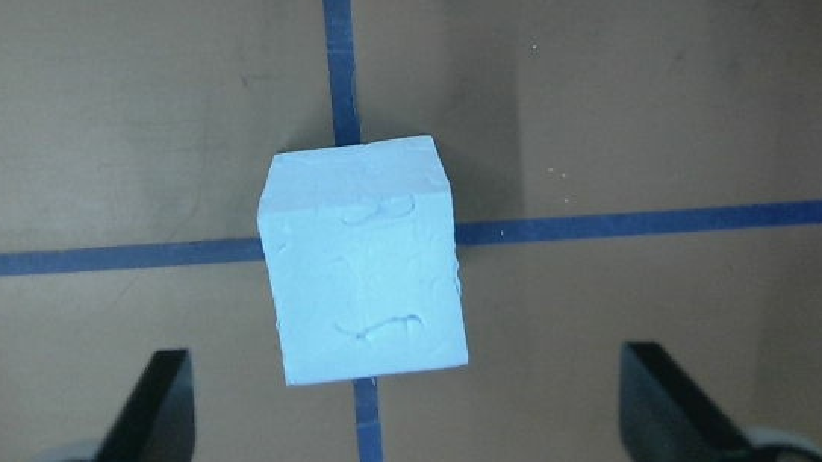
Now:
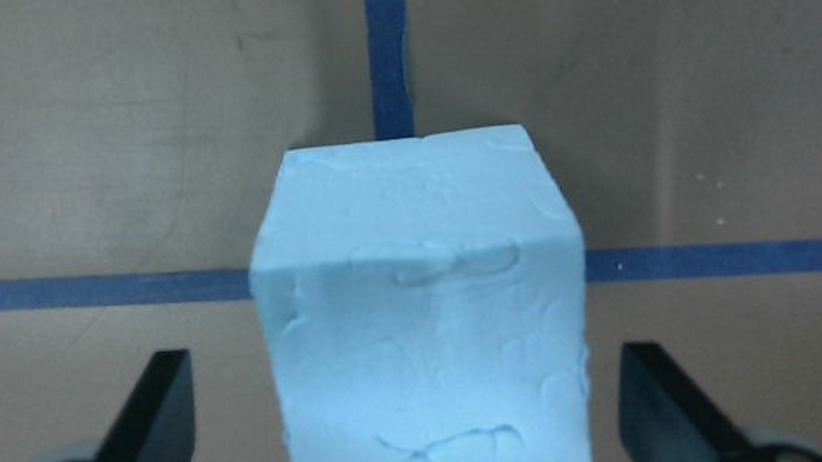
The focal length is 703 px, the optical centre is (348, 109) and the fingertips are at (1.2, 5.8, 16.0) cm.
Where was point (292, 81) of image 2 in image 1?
[279, 107]
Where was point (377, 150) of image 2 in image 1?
[336, 152]
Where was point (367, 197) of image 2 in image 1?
[327, 178]
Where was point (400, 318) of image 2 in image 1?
[347, 245]
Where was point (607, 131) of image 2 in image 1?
[488, 140]
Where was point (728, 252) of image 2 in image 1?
[574, 222]
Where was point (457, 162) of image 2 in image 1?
[386, 157]
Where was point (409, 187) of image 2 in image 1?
[354, 171]
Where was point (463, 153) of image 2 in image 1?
[390, 152]
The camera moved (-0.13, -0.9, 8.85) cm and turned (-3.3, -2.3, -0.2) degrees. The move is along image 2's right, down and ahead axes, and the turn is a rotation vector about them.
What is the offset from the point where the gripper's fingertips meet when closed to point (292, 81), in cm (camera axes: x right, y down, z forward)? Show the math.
In image 1: (279, 107)
Lens distortion: small
Without the rotation = (279, 107) rotated by (3.3, 2.3, 0.2) degrees = (307, 66)
Disparity in x = 307 - 292 = 15 px
Pixels from centre = 307 - 348 = -41 px
Depth = (focal length * move right - pixels from centre * move ahead) / disparity = (703 * (-0.13) - (-41) * 8.85) / 15 = (-91.39 - (-362.85)) / 15 = 271.46 / 15 = 18.1 cm
Right of the camera = (x - centre x) * depth / focal length = (292 - 348) * 18.1 / 703 = -1.4 cm
Down from the camera = (y - centre y) * depth / focal length = (81 - 109) * 18.1 / 703 = -0.7 cm
From the fingertips = (right, down, depth) - fingertips = (-1.4, -0.7, 18.1) - (1.2, 5.8, 16.0) = (-2.6, -6.5, 2.1) cm
Between the fingers? no
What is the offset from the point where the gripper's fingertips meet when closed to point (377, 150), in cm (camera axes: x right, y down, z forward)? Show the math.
In image 1: (336, 152)
Lens distortion: small
Without the rotation = (336, 152) rotated by (3.3, 2.3, 0.2) degrees = (364, 111)
Disparity in y = 111 - 150 = -39 px
Pixels from centre = 111 - 109 = 2 px
Depth = (focal length * move down - pixels from centre * move ahead) / disparity = (703 * (-0.9) - 2 * 8.85) / (-39) = (-632.7 - 17.7) / (-39) = -650.4 / (-39) = 16.7 cm
Right of the camera = (x - centre x) * depth / focal length = (377 - 348) * 16.7 / 703 = 0.7 cm
Down from the camera = (y - centre y) * depth / focal length = (150 - 109) * 16.7 / 703 = 1.0 cm
From the fingertips = (right, down, depth) - fingertips = (0.7, 1.0, 16.7) - (1.2, 5.8, 16.0) = (-0.5, -4.8, 0.7) cm
Between the fingers? no
